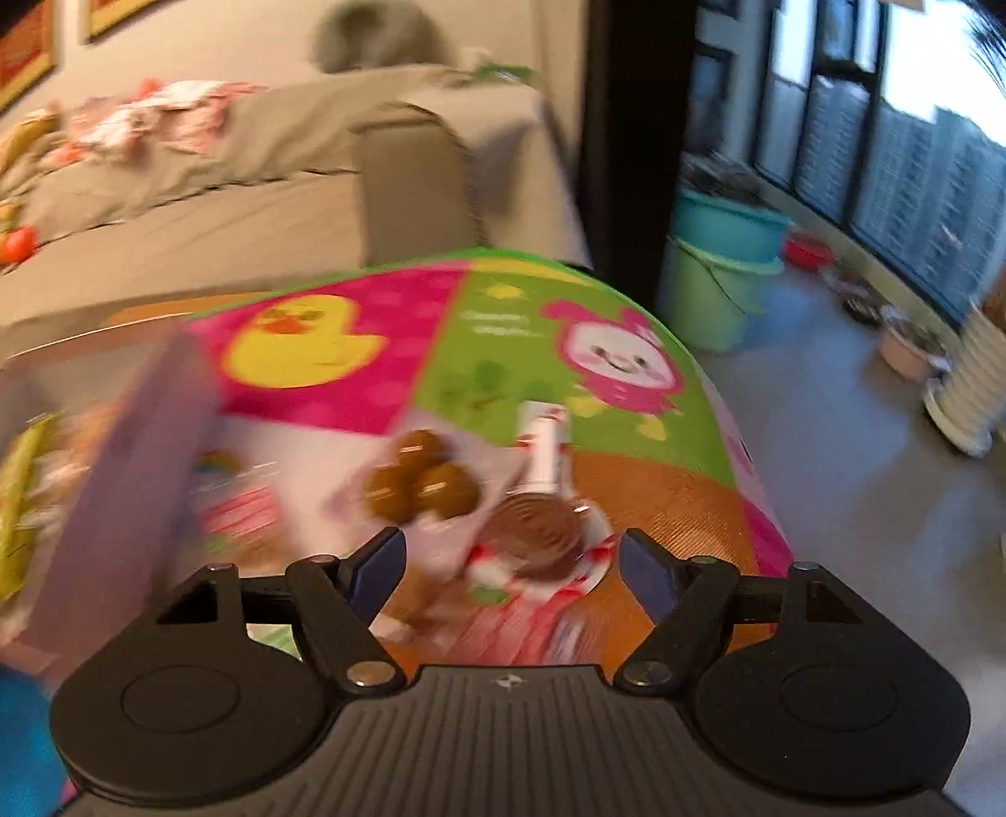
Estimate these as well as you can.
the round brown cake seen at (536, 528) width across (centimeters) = 4
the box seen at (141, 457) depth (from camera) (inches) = 7
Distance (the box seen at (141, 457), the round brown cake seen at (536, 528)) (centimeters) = 18
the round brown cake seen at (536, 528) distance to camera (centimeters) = 18
